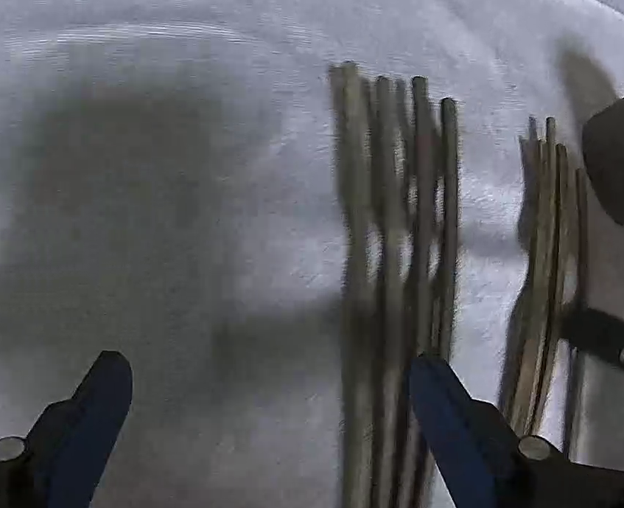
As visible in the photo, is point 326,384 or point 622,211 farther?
point 622,211

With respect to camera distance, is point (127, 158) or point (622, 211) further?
point (622, 211)

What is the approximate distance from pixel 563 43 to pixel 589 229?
0.435ft

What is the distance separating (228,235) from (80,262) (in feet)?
0.167

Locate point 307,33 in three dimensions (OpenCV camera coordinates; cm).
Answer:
(0.0, -9.6, 18.1)

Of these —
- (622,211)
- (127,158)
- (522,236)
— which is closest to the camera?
(127,158)

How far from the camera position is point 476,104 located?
202 mm

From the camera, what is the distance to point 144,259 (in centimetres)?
14.0

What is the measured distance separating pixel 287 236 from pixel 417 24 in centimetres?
13.3

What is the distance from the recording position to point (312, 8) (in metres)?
0.185

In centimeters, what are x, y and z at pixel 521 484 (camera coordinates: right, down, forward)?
(4.0, 4.3, 7.0)

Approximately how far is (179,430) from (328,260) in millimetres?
77

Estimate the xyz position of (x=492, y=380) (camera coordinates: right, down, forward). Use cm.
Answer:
(7.6, 5.2, 17.3)

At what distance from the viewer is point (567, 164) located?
0.698ft

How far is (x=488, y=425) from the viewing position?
0.273 feet

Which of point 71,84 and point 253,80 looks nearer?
point 71,84

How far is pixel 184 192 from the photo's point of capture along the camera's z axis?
0.149 metres

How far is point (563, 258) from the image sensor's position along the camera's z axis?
0.195 m

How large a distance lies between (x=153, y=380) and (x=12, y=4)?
0.168 meters

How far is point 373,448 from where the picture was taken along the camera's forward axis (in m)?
0.152

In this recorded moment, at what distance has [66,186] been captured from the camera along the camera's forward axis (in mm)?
136

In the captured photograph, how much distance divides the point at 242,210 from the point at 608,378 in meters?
0.205

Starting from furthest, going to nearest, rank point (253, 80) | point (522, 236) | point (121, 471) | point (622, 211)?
point (622, 211), point (522, 236), point (253, 80), point (121, 471)
